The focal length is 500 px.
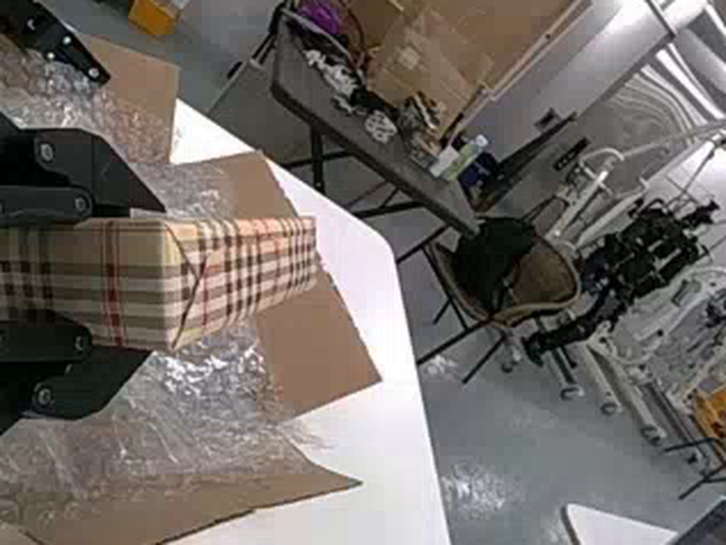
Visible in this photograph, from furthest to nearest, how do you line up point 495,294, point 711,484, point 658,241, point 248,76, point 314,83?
point 711,484 → point 658,241 → point 495,294 → point 248,76 → point 314,83

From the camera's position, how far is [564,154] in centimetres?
437.4

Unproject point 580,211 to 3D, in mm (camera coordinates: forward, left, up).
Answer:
(3434, -1509, 421)

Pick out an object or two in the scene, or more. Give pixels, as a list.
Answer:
- plaid box (246, 273)

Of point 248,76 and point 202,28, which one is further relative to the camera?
point 202,28

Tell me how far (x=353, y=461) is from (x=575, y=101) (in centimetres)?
486.0

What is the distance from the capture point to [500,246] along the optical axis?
2.014 m

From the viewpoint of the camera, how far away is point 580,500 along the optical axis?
255.0cm

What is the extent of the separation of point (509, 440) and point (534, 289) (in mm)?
842

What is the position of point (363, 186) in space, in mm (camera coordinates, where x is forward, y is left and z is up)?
(2367, 0, 408)

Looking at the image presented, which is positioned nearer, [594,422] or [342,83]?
[342,83]

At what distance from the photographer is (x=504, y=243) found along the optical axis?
6.599ft

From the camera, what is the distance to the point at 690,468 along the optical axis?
3.923m

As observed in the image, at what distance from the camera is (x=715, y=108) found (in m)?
4.314

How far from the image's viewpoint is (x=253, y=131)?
1970mm

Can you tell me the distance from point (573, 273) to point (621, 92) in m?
2.734

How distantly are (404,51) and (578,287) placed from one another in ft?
3.880

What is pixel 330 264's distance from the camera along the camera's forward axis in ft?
2.267
